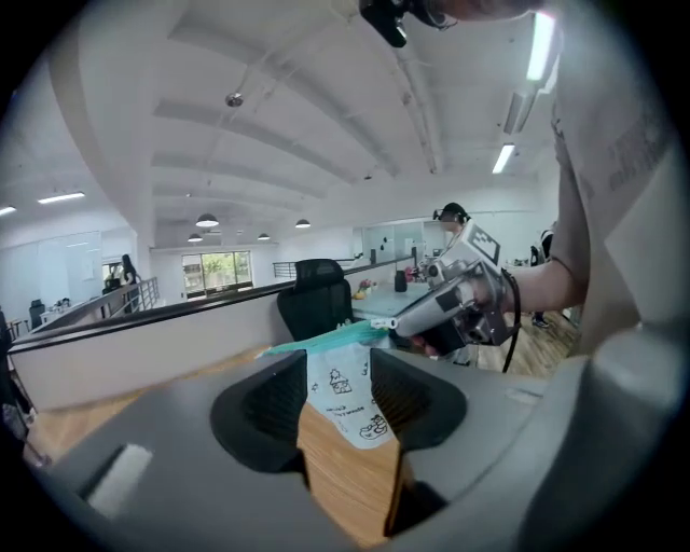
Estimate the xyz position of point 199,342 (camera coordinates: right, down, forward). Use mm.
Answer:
(-592, 297, 527)

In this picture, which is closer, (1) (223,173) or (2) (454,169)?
(1) (223,173)

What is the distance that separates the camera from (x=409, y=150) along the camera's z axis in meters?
3.29

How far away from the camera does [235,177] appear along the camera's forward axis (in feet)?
11.68

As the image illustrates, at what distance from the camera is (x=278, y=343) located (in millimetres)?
850

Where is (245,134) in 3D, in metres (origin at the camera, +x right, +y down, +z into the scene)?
(-1.821, -2.650, 2.282)

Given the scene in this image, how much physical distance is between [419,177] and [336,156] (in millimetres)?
2571

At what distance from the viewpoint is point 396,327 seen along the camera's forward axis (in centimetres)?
15.8

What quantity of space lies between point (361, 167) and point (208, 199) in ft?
16.55

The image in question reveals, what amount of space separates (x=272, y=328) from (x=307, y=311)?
219mm

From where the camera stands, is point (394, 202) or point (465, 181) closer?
point (465, 181)

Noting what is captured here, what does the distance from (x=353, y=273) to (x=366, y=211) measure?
176.53 inches

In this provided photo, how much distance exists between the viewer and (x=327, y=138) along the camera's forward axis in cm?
300.7

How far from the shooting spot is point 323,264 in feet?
3.23

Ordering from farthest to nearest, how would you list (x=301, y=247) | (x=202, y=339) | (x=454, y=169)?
1. (x=301, y=247)
2. (x=454, y=169)
3. (x=202, y=339)

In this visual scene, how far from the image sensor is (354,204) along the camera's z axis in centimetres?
556.7

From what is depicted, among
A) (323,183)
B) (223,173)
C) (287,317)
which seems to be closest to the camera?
(287,317)

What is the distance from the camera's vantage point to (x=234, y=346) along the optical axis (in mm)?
651

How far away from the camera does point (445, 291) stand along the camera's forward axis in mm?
156

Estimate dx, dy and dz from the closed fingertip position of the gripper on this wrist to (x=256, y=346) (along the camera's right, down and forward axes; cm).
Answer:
(-43.5, 32.5, 61.8)

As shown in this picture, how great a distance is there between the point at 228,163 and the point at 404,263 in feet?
16.07

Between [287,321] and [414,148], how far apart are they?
453.7 centimetres

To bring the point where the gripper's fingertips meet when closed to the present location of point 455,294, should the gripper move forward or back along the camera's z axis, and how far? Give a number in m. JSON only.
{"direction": "forward", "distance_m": 0.044}

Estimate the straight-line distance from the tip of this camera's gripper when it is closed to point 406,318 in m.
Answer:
0.08

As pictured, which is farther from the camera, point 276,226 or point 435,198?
point 276,226

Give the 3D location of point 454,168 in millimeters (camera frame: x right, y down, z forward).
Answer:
(3278, -2977, 3635)

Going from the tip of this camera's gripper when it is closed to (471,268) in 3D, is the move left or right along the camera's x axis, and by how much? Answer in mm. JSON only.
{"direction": "right", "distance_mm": 147}
